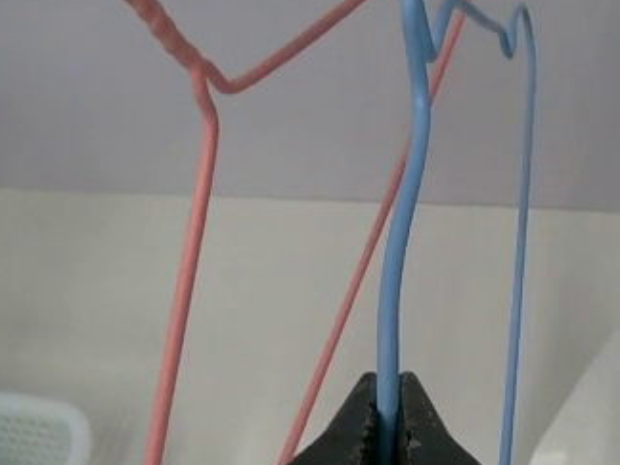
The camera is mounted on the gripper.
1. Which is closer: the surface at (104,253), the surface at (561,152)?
the surface at (561,152)
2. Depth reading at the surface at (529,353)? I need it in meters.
0.579 m
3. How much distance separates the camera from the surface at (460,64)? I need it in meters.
0.565 m
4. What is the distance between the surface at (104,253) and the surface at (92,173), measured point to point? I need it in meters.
0.090 m
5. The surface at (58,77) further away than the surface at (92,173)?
nope
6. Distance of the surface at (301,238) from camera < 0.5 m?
nope
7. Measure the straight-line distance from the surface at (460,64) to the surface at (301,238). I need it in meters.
0.236 m
